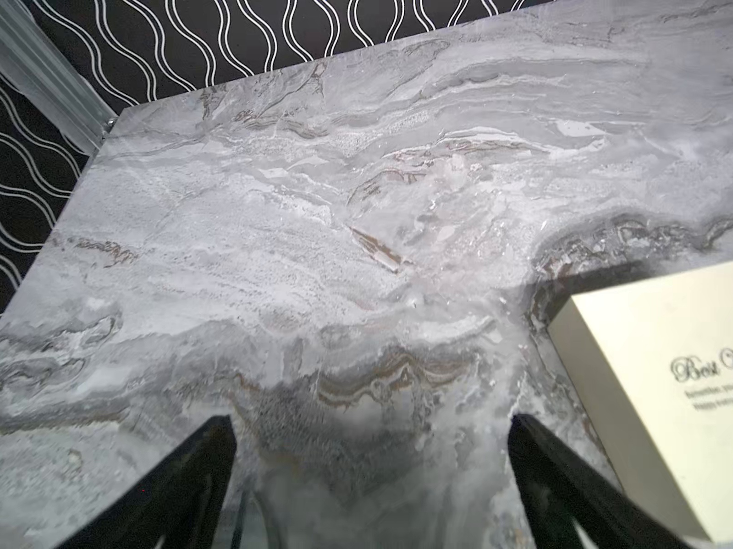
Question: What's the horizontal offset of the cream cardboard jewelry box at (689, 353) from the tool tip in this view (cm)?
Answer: 12.1 right

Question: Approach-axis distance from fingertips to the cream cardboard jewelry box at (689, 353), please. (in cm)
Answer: 2.7

